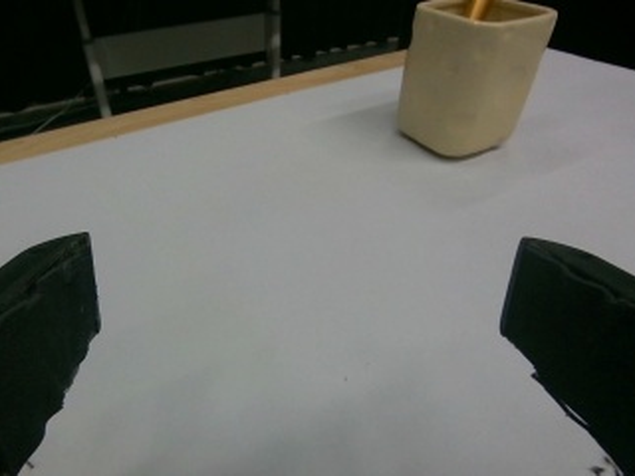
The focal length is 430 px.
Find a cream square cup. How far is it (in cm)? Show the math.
Pixel: (471, 56)
Endpoints: (405, 63), (531, 88)
Size in the image = sqrt((531 - 405)**2 + (88 - 63)**2) = 128 px
Actual size ~ 10.3 cm
Distance = focal length * actual size / size in the image = 430 * 10.3 / 128 = 34.6 cm
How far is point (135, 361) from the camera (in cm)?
22.3
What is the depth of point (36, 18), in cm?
182.6
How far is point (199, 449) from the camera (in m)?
0.188
